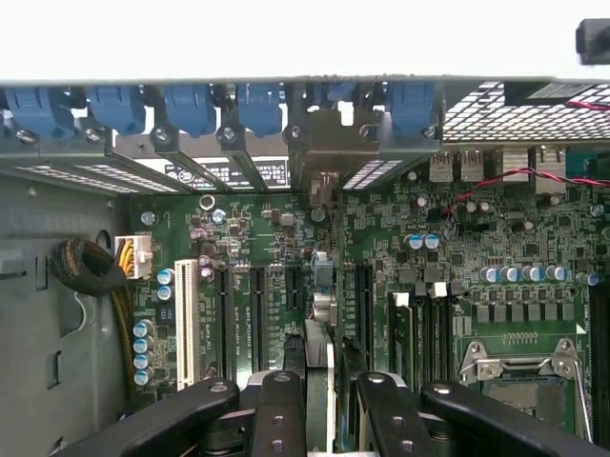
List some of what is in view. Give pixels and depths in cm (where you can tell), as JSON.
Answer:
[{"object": "green motherboard", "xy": [477, 258], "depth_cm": 22.4}, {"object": "gpu", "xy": [320, 376]}]

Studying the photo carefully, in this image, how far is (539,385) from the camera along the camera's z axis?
8.75 inches

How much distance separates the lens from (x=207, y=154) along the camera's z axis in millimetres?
122

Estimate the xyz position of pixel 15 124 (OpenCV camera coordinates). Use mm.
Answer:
(-85, -32, 109)

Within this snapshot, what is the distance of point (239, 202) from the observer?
0.725ft

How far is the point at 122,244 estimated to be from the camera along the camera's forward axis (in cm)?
19.4

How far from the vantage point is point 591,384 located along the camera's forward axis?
225mm

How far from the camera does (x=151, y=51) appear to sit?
0.071 meters

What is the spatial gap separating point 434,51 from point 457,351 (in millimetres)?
195

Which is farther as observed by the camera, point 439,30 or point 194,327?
point 194,327

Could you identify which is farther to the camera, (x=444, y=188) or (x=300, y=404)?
(x=444, y=188)

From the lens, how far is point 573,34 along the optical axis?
0.244ft

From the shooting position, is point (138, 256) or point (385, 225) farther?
point (385, 225)

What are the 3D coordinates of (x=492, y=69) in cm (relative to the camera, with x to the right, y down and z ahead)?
(3.7, -3.2, 7.3)

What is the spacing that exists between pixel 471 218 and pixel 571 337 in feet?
0.313

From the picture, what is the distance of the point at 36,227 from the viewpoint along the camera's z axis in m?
0.150

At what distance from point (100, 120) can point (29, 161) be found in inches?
1.42

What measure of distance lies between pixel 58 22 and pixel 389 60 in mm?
63
